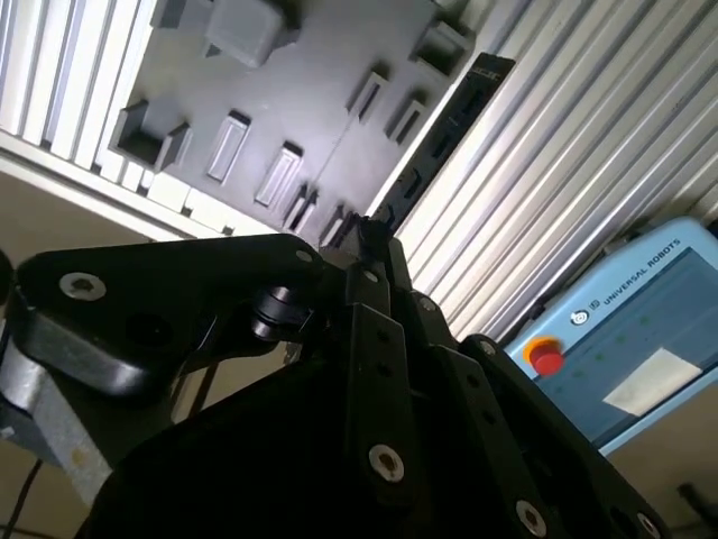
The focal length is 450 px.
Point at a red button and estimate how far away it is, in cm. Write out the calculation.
Position in the image: (544, 358)
Edge pixels: (533, 366), (560, 352)
Apparent span = √((560 − 533)² + (366 − 352)²) = 30 px
Actual span ≈ 2.7 cm
Depth = focal length × actual span ÷ apparent span = 450 × 2.7 ÷ 30 = 40.5 cm
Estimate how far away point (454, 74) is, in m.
0.305
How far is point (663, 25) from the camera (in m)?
0.329
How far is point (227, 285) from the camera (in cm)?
8.9
